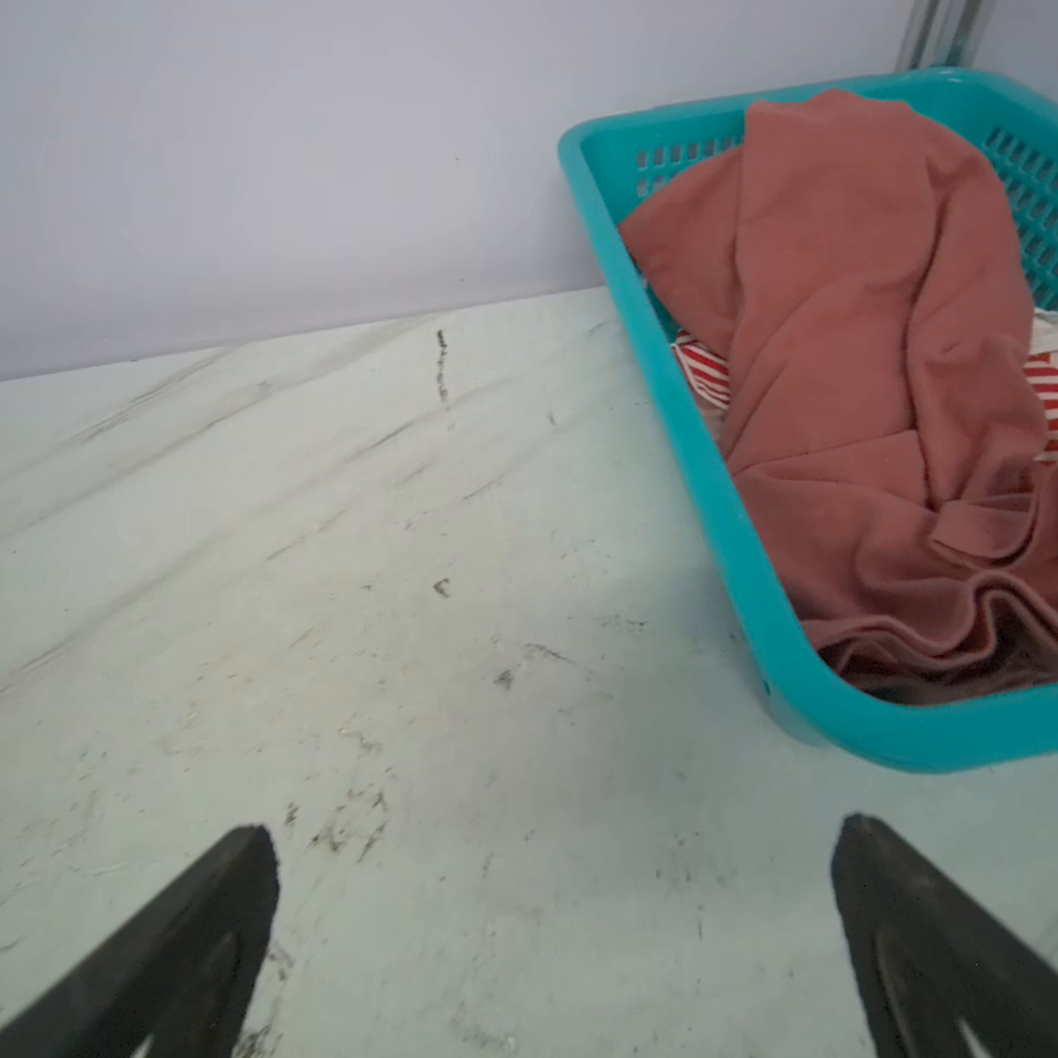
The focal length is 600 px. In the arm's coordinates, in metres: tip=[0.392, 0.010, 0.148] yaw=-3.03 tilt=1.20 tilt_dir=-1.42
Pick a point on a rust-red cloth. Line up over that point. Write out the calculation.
Rust-red cloth: at (795, 270)
Spot straight below the gripper: (580, 969)
Gap right in the picture ≈ 0.127 m
Gap up in the picture ≈ 0.264 m
Picture right, in the arm's axes = (cos(yaw), sin(yaw)) = (cos(-3.03), sin(-3.03)) = (-0.994, -0.111)
Picture up, in the arm's axes = (-sin(yaw), cos(yaw)) = (0.111, -0.994)
Move = gap right × picture right + gap up × picture up = 0.127 × (-0.994, -0.111) + 0.264 × (0.111, -0.994) = (-0.097, -0.277) m
Goal = tip + move = (0.392, 0.010) + (-0.097, -0.277) = (0.295, -0.267) m
Length of the move = √((-0.097)² + (-0.277)²) = 0.293 m
Lined up before the move (within 0.02 m)? 0.293 ≥ 0.02, so no
